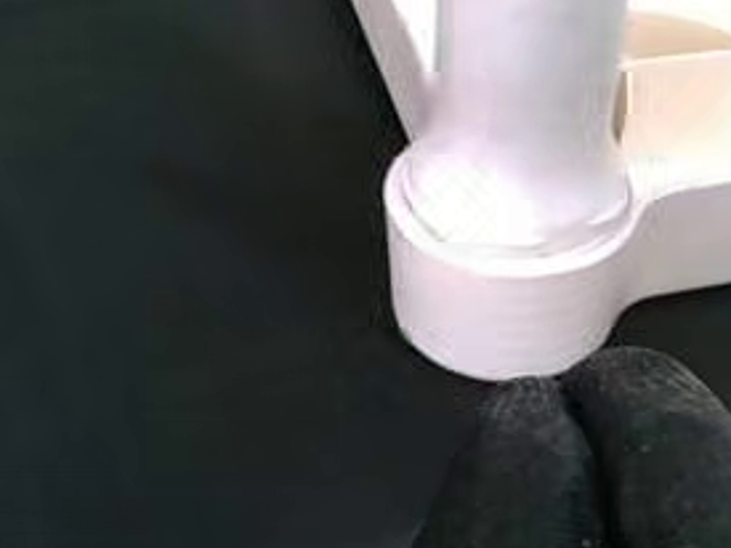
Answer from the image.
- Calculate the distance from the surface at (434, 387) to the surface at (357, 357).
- 2.0 cm
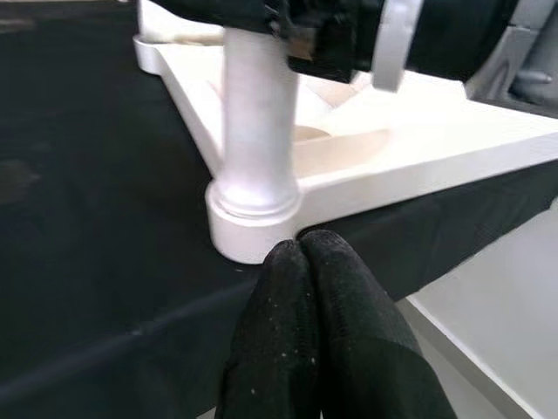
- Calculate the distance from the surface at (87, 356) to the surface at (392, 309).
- 18.1 cm
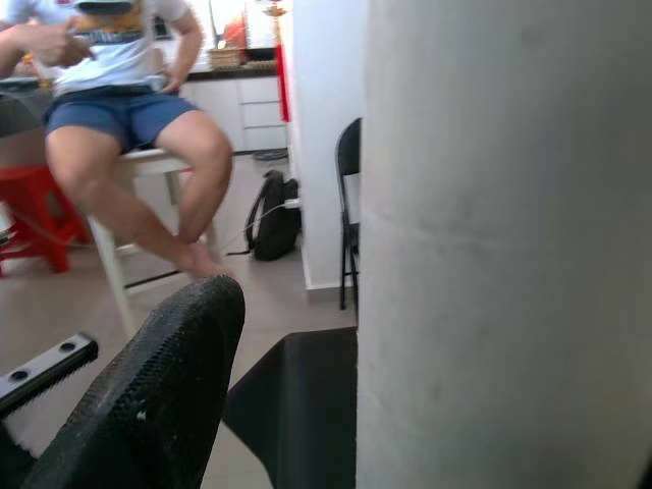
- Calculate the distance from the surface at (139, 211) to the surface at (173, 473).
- 105.6 cm
